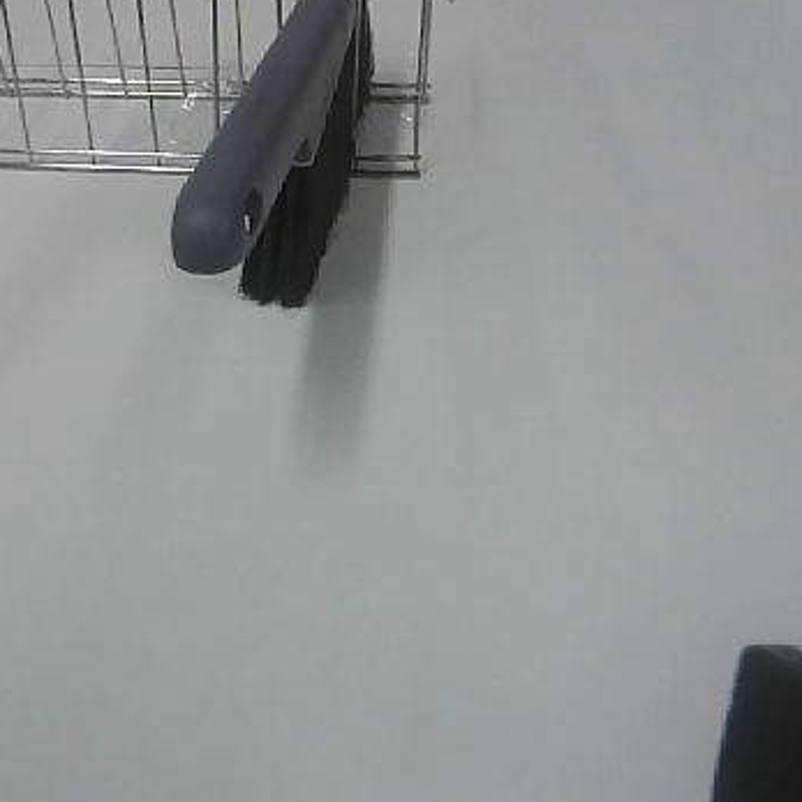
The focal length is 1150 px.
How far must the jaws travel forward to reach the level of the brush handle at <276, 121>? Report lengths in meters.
0.362 m
